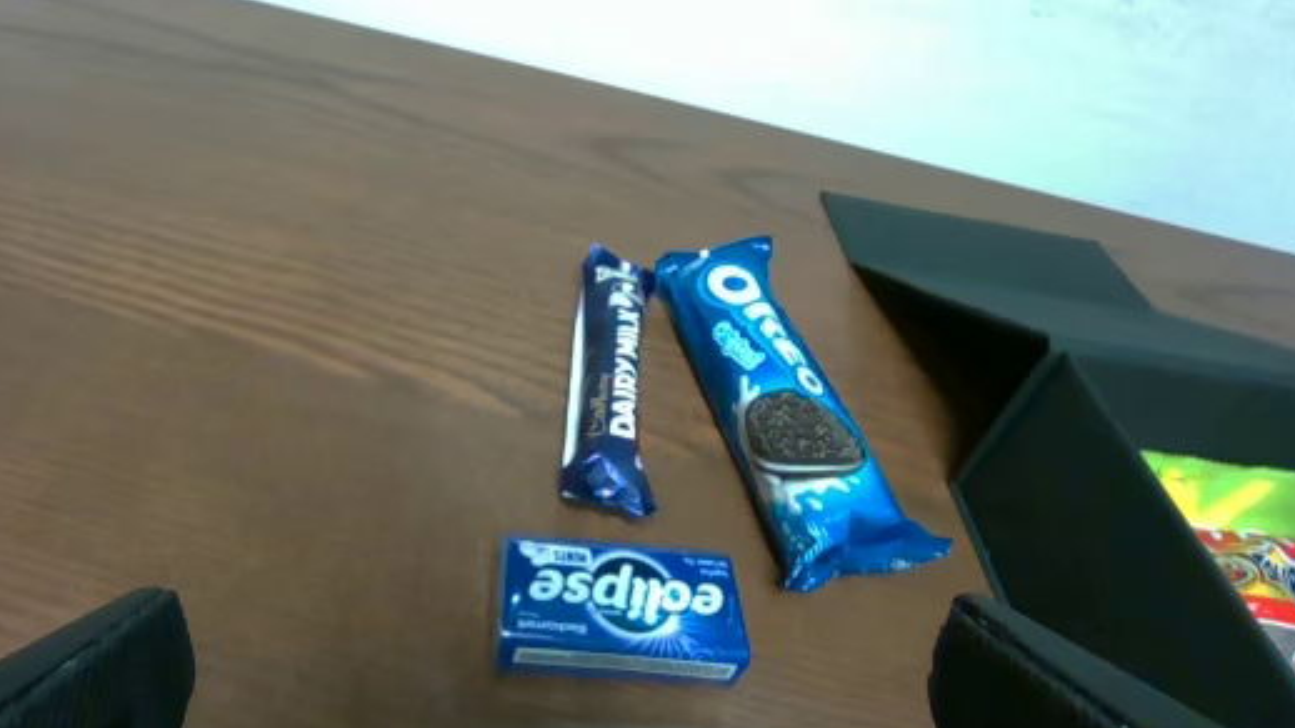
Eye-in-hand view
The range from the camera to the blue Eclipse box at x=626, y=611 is 246 mm.
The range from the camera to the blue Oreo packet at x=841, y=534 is 270 mm.
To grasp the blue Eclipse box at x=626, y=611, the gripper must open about 39 mm.
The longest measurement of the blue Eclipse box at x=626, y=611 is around 75 mm.
